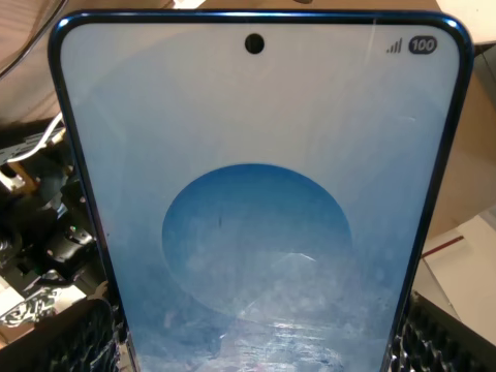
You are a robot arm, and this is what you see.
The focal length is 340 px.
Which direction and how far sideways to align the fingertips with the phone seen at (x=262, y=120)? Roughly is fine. Taken left-right from the claw, the phone seen at (x=262, y=120) is located 1 millimeter to the right.
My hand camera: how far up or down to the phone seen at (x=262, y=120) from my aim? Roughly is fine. In tool coordinates, the vertical delta from the gripper's pointing axis to the phone seen at (x=262, y=120) is 54 millimeters up.
